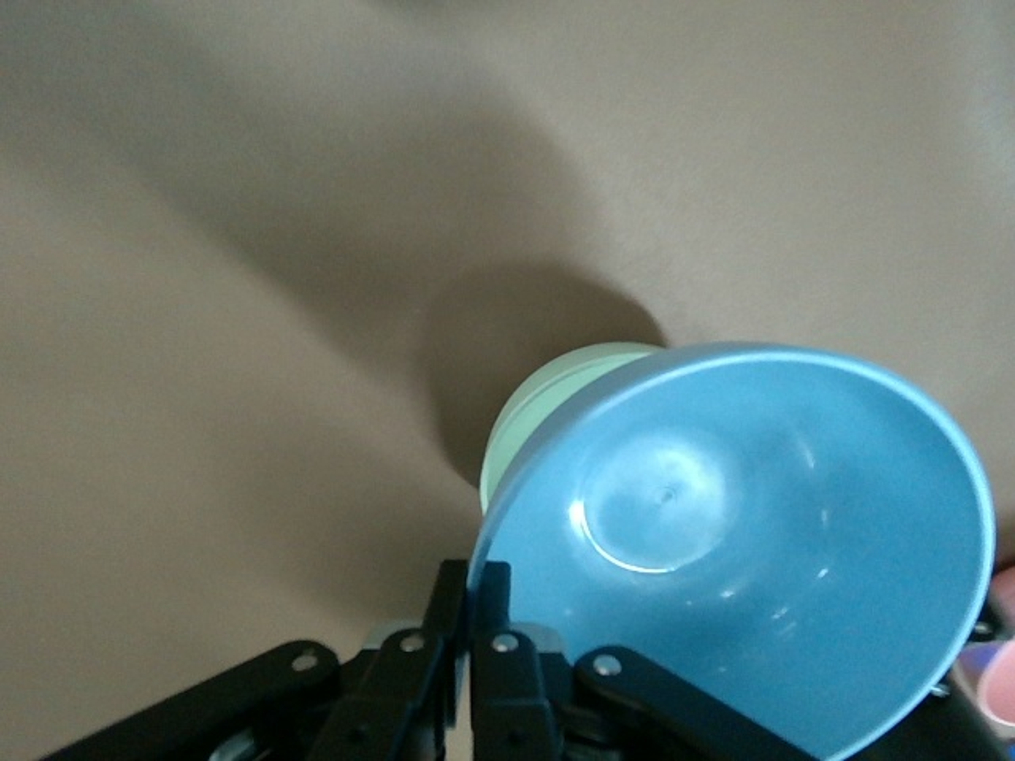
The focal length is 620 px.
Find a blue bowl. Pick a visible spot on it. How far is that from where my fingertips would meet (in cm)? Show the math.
Where the fingertips would meet: pixel (473, 619), depth ≈ 16.4 cm
Blue bowl: pixel (755, 516), depth ≈ 19.6 cm
Forward = object depth − fingertip depth = 19.6 − 16.4 = 3.2 cm
Right of the fingertips ≈ 8.8 cm
Down from the fingertips ≈ -2.1 cm
Total distance = √(forward² + right² + down²) = √(3.2² + 8.8² + (-2.1)²) = 9.6 cm
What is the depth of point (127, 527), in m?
0.324
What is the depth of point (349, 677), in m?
0.114
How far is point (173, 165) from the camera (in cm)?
25.2
